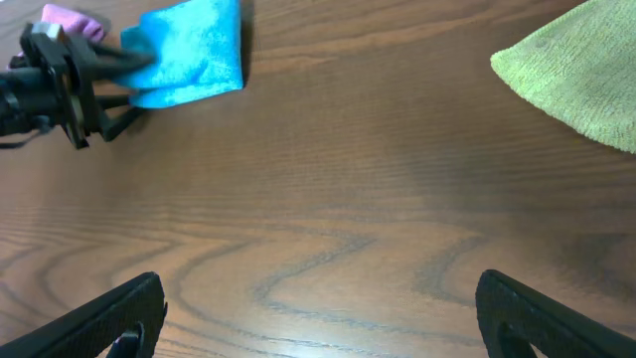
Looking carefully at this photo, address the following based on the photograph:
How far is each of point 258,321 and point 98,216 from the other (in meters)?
0.249

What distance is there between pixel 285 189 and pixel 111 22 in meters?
0.430

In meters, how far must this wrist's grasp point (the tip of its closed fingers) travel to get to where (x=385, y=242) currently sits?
0.170

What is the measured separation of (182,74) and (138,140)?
10.9 cm

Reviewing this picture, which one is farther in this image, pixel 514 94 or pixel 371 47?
pixel 371 47

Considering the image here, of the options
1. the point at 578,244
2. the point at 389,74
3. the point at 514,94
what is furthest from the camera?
the point at 389,74

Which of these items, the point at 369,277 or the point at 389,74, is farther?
the point at 389,74

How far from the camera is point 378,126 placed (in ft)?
0.936

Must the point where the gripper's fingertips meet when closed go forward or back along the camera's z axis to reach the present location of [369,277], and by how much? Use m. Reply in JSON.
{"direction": "forward", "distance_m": 0.157}

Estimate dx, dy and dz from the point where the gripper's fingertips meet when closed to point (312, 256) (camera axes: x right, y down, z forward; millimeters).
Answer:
(-2, 31, 178)

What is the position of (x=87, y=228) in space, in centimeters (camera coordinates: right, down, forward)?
(-27.2, 6.0, 38.2)

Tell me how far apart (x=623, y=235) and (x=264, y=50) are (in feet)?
1.140

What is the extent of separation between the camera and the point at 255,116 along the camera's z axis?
33.8cm

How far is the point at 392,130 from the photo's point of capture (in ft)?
0.916

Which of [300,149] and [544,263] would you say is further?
[300,149]

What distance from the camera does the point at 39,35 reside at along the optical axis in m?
0.300

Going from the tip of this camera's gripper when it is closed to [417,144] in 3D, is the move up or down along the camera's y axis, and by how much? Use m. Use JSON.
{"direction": "up", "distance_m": 0.062}

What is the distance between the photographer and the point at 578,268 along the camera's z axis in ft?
0.674

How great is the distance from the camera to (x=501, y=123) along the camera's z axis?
24.8 cm

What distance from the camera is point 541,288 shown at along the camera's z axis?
210 mm

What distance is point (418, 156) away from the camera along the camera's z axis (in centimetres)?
26.5

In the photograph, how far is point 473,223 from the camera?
23.6 centimetres

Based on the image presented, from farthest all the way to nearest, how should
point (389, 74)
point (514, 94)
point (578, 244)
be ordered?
point (389, 74) > point (514, 94) > point (578, 244)

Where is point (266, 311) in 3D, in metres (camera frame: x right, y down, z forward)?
(-0.041, 0.114, 0.273)

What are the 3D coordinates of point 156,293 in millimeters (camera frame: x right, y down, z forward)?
(-46, 34, 93)

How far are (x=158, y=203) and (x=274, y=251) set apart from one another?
0.512 feet

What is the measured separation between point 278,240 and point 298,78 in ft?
0.543
